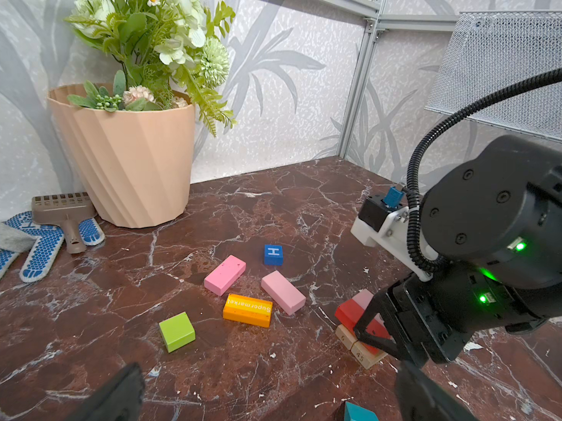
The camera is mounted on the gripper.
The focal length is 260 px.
Operator: A speaker who always confuses left and right asks for 'the left one' of the orange block located at x=248, y=310 and the tower in this picture. Which do they actually want, the orange block located at x=248, y=310 or the tower?
Robot: the tower
Operator: If your gaze crosses the photo side to side and lands on the tower earlier than the orange block located at x=248, y=310, which edge is it heading toward, right or left?
Robot: left
